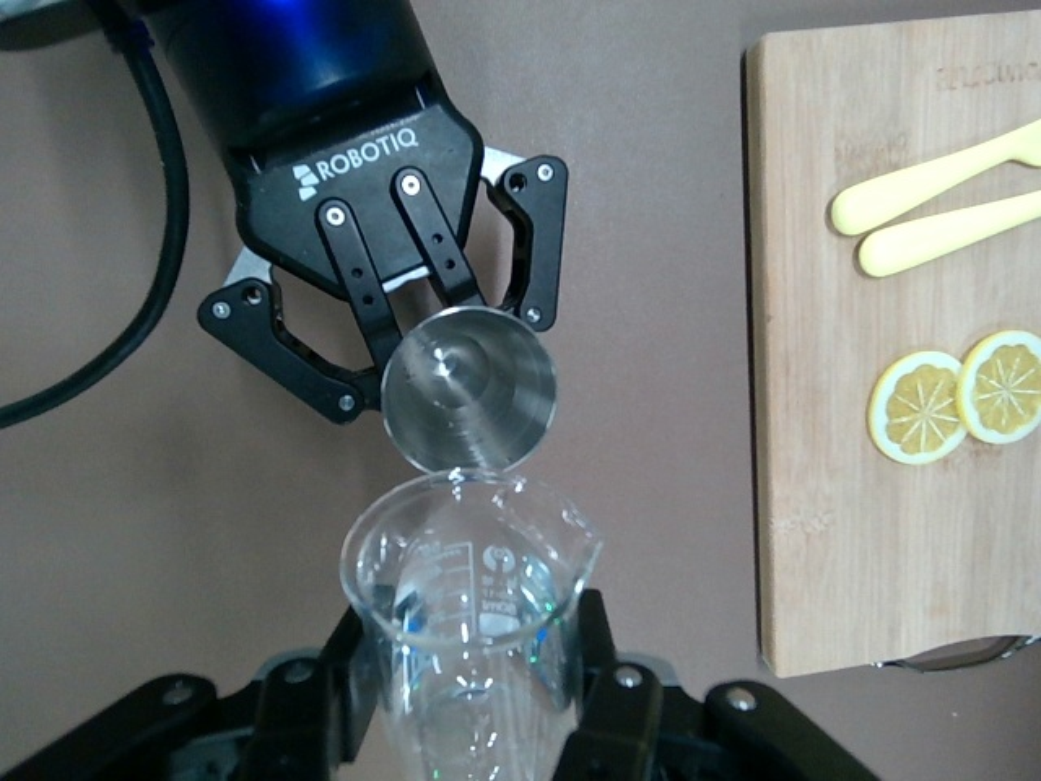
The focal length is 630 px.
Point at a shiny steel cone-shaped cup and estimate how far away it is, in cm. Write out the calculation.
Location: (472, 375)
Edges: (383, 389), (555, 389)
Apparent size = 555 - 383 = 172 px
True size ≈ 4.0 cm
Distance = focal length × true size / apparent size = 630 × 4.0 / 172 = 14.7 cm
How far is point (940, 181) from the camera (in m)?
0.291
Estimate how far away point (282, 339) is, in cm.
16.6
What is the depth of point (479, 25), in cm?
28.0
